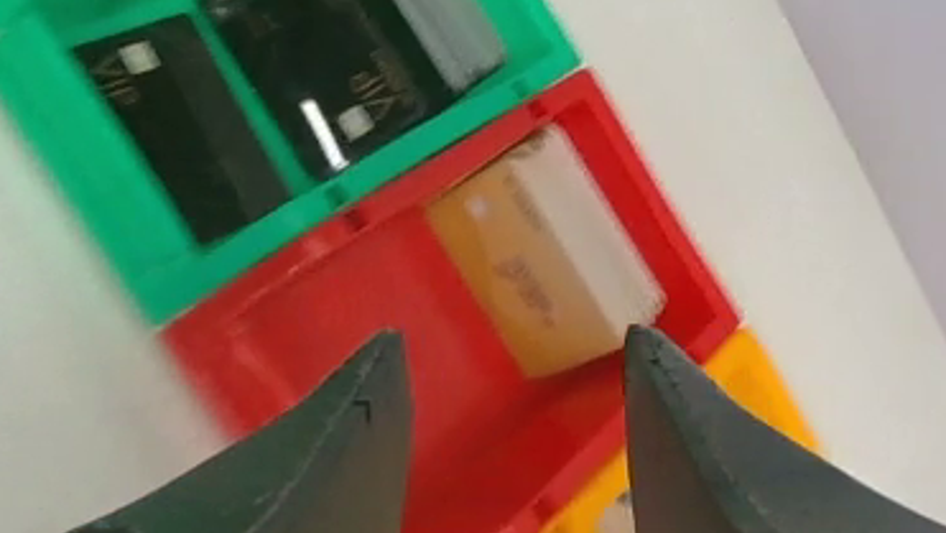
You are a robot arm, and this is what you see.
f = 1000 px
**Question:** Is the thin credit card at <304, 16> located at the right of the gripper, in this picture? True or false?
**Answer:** False

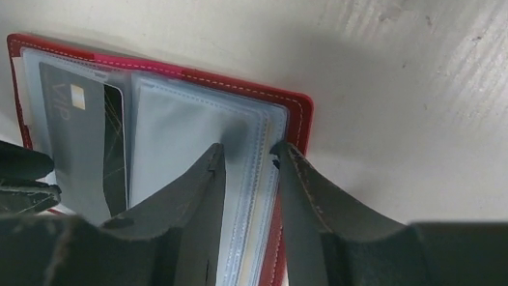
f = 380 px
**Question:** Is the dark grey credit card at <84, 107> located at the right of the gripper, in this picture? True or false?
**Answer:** False

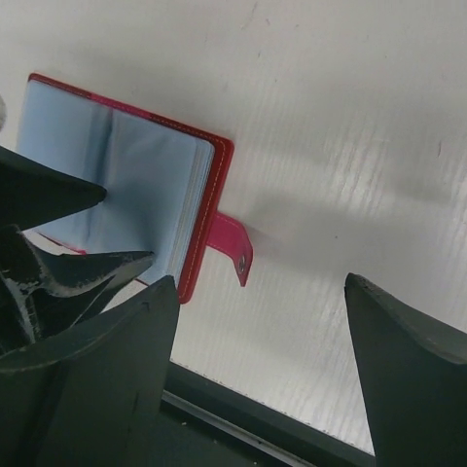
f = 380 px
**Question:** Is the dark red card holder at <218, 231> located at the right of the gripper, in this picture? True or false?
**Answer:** False

